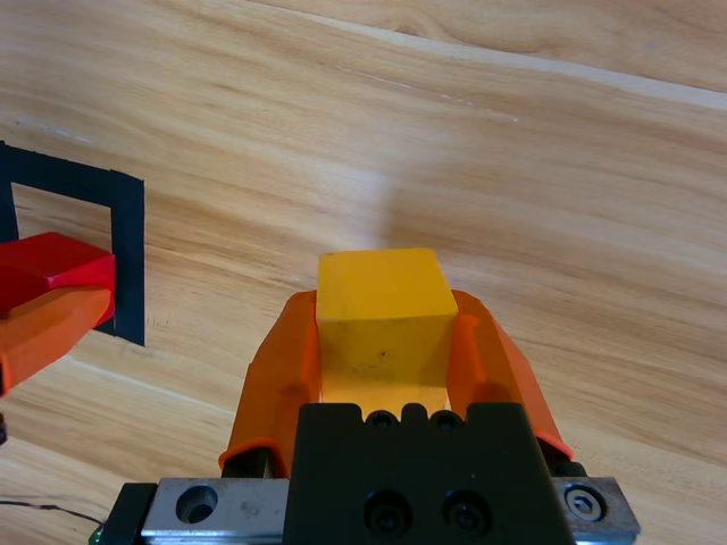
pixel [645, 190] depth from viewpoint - 7.0 inches.
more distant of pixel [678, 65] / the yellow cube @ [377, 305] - Pixel [678, 65].
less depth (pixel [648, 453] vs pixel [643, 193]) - Pixel [643, 193].
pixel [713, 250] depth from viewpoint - 7.1 inches.
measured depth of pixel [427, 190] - 7.7 inches.
